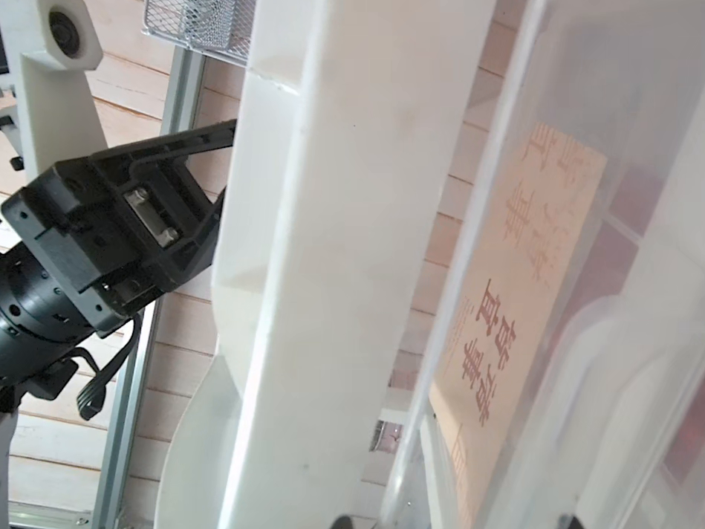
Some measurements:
farther item, point (140, 489) vs point (359, 112):
point (140, 489)
point (6, 354) vs point (305, 247) depth delta:
0.22 m
point (98, 498) depth estimate:
0.81 m
distance camera to point (39, 437):
0.80 m
estimated depth of point (385, 300):
0.08 m
Euclidean point (385, 300)–point (6, 354):
0.28 m
